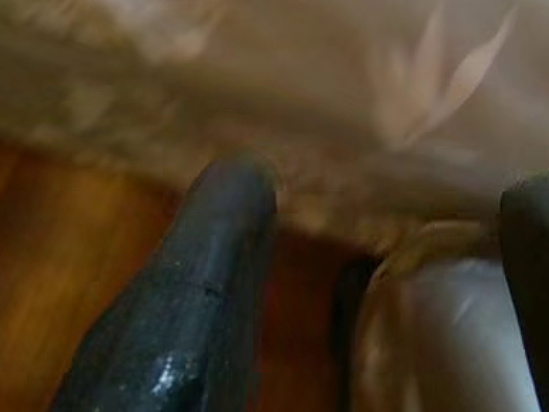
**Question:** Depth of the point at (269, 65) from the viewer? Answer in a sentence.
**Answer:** The point at (269, 65) lies at roughly 19.9 cm from the camera.

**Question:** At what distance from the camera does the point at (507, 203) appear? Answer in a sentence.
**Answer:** From the look of it, the point at (507, 203) is 9.5 cm from the camera.

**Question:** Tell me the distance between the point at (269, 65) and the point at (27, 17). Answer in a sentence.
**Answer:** Measured in 3D, the distance from the point at (269, 65) to the point at (27, 17) is 9.2 cm.

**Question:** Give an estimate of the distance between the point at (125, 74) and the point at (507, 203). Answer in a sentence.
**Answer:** distance from the point at (125, 74) to the point at (507, 203) is roughly 18.1 cm

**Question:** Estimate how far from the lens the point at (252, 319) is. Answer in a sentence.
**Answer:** The picture puts the point at (252, 319) at a depth of 8.0 cm.

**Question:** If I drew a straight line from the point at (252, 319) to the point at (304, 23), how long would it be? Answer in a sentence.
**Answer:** A string stretched from the point at (252, 319) to the point at (304, 23) would measure 13.2 cm.

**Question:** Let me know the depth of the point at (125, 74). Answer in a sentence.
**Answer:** In this image, the depth of the point at (125, 74) is roughly 23.5 cm.

